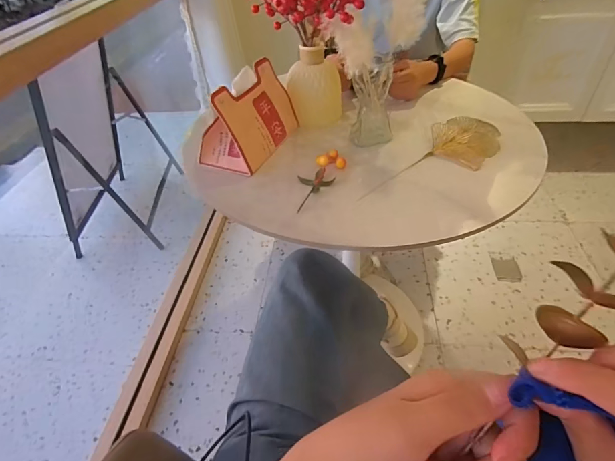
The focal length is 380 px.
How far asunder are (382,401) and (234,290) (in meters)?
1.222

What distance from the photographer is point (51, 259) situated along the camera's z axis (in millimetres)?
1565

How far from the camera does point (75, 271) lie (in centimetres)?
153.8

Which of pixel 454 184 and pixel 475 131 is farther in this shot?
pixel 475 131

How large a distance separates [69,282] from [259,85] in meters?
1.283

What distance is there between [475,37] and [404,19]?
56.1 centimetres

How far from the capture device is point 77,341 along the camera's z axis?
127.8cm

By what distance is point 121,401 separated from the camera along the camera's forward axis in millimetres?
1058

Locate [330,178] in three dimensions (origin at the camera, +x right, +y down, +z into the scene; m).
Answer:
(0.038, -0.086, 0.630)

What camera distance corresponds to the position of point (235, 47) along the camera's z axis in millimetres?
1339

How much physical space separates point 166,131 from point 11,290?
0.967 m

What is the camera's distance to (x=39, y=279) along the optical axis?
1.506 meters

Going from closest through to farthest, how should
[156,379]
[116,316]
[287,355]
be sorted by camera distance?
[287,355], [156,379], [116,316]

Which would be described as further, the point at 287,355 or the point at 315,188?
the point at 315,188

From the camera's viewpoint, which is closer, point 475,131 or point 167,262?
point 475,131

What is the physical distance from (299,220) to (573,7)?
5.141 feet

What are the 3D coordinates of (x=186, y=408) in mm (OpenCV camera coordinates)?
(-350, 514, 1083)

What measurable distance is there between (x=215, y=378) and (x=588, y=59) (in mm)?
1841

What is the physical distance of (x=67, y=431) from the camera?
1.072 metres

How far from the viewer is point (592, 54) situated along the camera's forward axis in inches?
59.52

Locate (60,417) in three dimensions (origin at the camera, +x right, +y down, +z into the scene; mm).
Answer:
(-725, 548, 1095)

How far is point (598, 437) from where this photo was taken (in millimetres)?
173

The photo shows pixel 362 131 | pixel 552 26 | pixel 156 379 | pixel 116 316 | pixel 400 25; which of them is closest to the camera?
pixel 400 25
